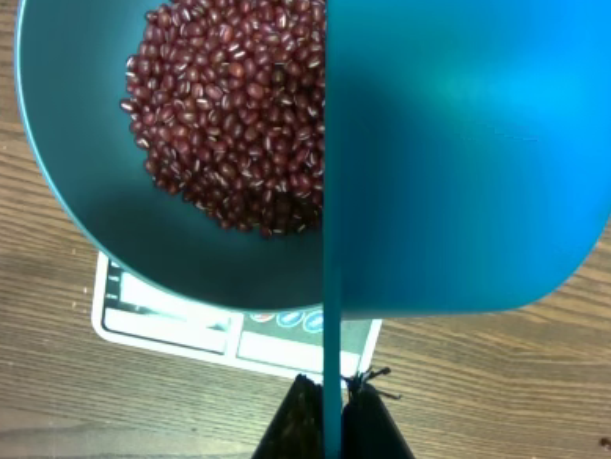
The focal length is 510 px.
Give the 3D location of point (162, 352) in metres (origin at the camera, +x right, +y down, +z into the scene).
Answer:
(-0.077, 0.067, 0.286)

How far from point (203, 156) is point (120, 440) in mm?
188

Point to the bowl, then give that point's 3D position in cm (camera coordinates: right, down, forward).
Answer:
(84, 98), at (-8.6, -5.2, 20.6)

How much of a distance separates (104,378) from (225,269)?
5.57 inches

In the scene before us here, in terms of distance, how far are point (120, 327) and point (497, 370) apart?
8.52 inches

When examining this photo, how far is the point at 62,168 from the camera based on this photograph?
18.8 cm

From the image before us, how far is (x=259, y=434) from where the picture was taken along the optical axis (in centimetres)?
30.7

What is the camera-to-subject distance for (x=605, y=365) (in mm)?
296

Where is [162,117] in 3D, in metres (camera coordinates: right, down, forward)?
(-0.061, -0.048, 0.224)

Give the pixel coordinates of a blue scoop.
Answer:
(476, 129)

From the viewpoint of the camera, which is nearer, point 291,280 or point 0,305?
point 291,280

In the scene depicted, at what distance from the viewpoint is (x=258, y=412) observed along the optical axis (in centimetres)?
30.5

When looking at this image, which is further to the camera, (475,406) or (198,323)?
(475,406)

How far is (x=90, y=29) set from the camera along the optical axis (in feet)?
0.662

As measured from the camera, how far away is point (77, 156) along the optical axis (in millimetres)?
197

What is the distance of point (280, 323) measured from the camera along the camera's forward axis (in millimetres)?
277

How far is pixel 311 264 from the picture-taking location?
21.6 centimetres

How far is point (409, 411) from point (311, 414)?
0.248 metres

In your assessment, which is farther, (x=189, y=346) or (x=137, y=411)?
(x=137, y=411)
